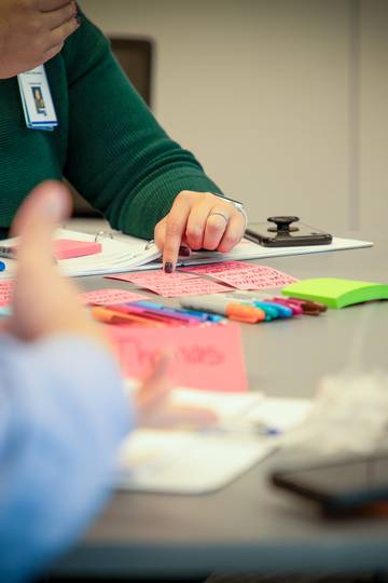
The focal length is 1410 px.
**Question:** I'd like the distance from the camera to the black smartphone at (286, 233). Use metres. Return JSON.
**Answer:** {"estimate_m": 2.07}

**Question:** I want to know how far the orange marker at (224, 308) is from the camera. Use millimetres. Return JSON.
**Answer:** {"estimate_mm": 1511}

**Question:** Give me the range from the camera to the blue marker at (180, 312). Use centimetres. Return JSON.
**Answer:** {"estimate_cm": 146}

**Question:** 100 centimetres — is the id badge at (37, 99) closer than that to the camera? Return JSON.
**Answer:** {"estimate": false}

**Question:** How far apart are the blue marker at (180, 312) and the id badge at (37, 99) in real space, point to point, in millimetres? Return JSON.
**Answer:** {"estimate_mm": 944}

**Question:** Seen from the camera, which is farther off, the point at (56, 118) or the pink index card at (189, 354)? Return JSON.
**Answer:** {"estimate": "point at (56, 118)"}

